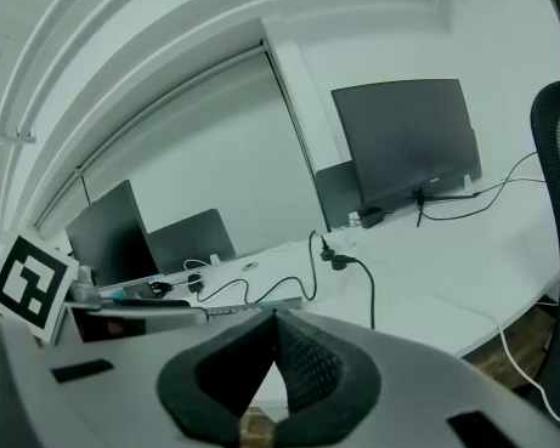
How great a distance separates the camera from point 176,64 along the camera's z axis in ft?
2.251

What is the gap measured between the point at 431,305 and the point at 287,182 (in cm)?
81.4

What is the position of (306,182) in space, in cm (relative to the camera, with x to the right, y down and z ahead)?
(13.9, -21.4, 93.3)

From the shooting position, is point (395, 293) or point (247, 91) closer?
point (395, 293)

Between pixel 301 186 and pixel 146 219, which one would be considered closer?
pixel 301 186

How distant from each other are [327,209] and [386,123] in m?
0.362

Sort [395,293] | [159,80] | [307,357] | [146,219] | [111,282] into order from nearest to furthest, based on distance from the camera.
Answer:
[307,357] < [395,293] < [111,282] < [159,80] < [146,219]

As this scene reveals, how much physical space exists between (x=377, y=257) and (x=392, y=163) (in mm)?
301

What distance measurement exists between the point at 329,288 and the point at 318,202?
0.623m

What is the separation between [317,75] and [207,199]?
2.756ft

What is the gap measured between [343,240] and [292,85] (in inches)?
25.14

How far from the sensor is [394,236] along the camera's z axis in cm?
50.7

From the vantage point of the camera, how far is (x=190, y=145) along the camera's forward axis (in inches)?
36.91

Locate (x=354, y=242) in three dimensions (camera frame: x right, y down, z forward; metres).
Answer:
(0.223, 0.055, 0.529)

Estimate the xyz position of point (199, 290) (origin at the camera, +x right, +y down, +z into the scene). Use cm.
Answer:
(-27.8, 23.3, 58.9)

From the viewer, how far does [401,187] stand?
0.526 metres

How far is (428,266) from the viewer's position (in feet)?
1.068

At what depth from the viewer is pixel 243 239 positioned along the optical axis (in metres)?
1.045

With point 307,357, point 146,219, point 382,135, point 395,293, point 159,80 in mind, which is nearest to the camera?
point 307,357

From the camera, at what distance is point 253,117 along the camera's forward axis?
0.872 m

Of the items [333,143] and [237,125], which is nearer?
[333,143]

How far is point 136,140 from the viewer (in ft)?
3.151

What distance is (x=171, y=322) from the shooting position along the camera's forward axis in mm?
131
